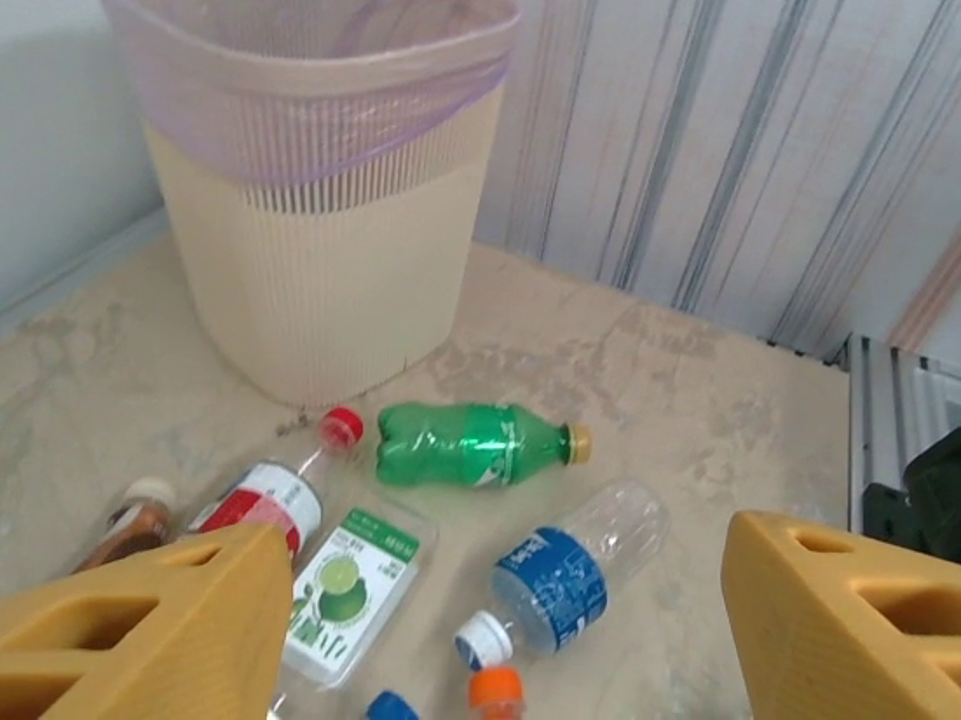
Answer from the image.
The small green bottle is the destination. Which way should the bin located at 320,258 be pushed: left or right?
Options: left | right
right
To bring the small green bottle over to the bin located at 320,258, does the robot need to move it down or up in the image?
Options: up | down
up
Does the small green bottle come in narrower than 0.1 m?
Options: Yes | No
Yes
